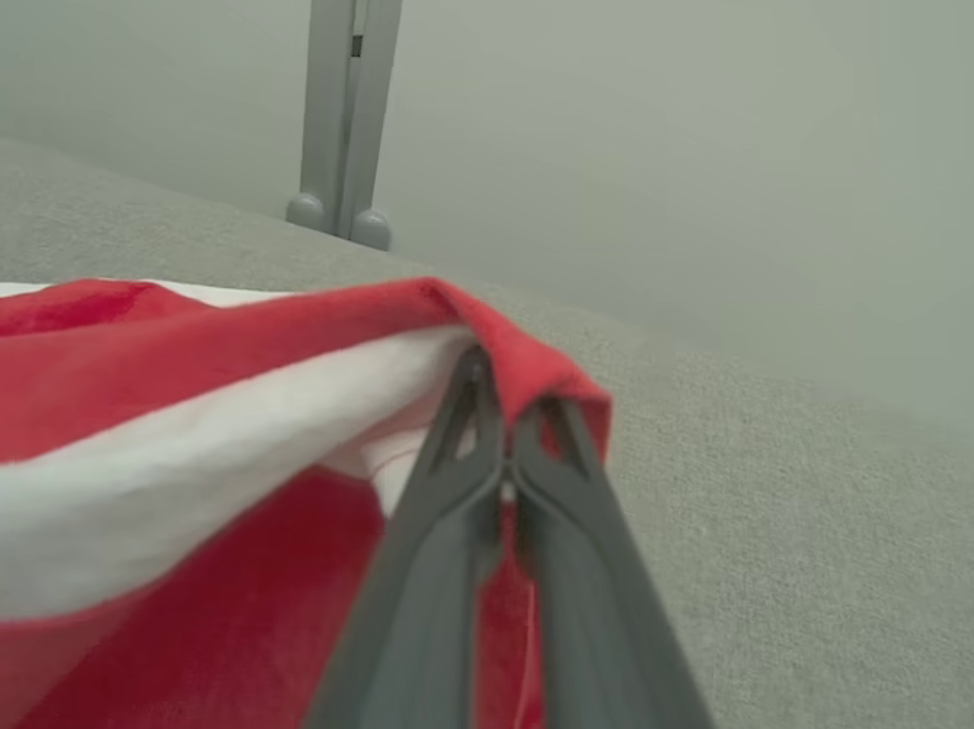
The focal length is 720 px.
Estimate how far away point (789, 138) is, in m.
0.627
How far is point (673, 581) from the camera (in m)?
0.273
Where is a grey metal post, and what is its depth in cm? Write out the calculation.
Position in the image: (348, 8)
Edges: (312, 8), (400, 17)
Size in the image = sqrt((400 - 312)**2 + (17 - 8)**2) = 88 px
Actual size ~ 8.1 cm
Distance from the camera = focal length * actual size / size in the image = 720 * 8.1 / 88 = 66.3 cm
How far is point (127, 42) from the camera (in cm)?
68.2
